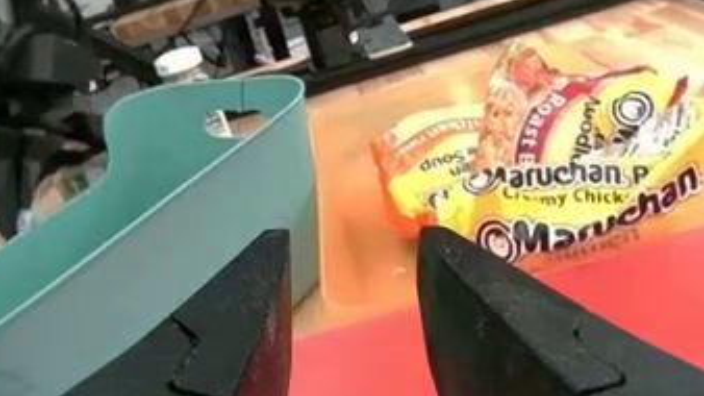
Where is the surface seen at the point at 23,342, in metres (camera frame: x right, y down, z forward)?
(-0.113, 0.050, 0.229)

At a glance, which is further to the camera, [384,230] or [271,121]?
[384,230]

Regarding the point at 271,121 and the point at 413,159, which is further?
the point at 413,159

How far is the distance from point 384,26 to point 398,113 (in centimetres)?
20.4

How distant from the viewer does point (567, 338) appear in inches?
2.80

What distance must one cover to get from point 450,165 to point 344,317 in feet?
0.372

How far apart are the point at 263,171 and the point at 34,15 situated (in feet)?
0.868

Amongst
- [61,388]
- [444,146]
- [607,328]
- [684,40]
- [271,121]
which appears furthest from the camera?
[684,40]

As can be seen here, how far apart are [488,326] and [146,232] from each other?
22.1 cm

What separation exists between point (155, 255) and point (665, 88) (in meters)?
0.262

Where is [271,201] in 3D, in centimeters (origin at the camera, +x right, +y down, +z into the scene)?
(-4.4, 0.1, 36.4)

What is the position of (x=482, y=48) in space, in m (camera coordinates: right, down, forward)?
(0.142, -0.165, 0.751)

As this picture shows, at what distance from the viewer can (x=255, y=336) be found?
2.75 inches

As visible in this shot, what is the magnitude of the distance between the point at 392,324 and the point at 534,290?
196 millimetres

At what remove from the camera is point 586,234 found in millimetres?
273

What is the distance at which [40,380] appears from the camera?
23.9 cm

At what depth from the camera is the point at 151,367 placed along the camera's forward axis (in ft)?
0.206

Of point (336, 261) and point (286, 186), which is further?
point (336, 261)

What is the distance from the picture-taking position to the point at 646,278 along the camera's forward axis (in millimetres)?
275

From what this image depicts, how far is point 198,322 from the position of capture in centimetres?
7.2

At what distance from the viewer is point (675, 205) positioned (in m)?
0.271

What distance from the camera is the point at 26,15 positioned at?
1.574 feet

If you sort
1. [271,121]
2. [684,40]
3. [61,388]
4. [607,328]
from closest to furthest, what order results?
[607,328], [61,388], [271,121], [684,40]
